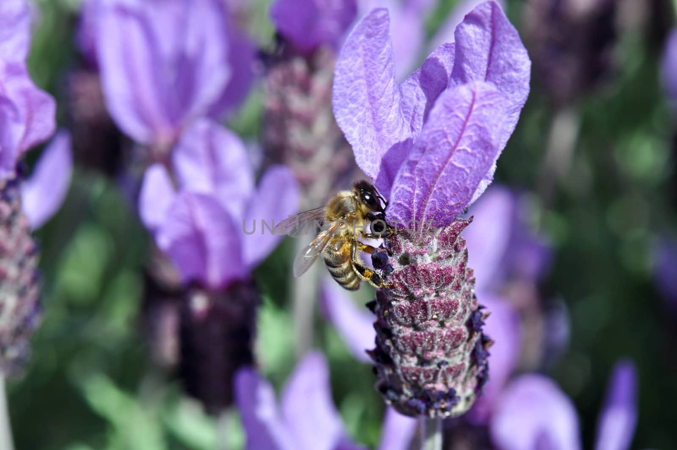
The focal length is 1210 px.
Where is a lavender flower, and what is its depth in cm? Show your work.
Location: (214, 249)
Opposite edges: (214, 122), (216, 411)
Apparent size = √((216 - 214)² + (411 - 122)²) = 289 px
Physical size ≈ 3.9 cm
Distance from the camera = focal length × physical size / apparent size = 1210 × 3.9 / 289 = 16.3 cm
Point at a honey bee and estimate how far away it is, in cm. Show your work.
Location: (342, 235)
Opposite edges: (299, 276), (376, 191)
Apparent size = √((376 - 299)² + (276 - 191)²) = 115 px
Physical size ≈ 1.4 cm
Distance from the camera = focal length × physical size / apparent size = 1210 × 1.4 / 115 = 14.7 cm
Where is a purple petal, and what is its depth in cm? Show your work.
Location: (370, 97)
Opposite edges: (365, 17), (380, 189)
Apparent size = √((380 - 365)² + (189 - 17)²) = 173 px
Physical size ≈ 1.7 cm
Distance from the camera = focal length × physical size / apparent size = 1210 × 1.7 / 173 = 11.9 cm
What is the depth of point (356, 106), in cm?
11.7
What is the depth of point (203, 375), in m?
0.163
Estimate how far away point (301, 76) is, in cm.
18.1
